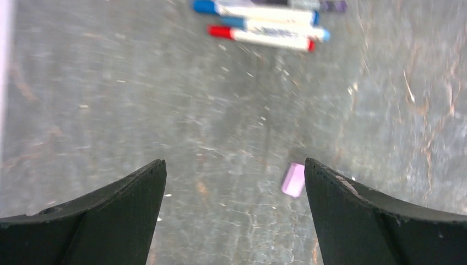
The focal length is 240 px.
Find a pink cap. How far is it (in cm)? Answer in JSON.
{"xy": [294, 182], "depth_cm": 28.9}
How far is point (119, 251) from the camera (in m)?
0.091
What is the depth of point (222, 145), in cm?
31.9
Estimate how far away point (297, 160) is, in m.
0.299
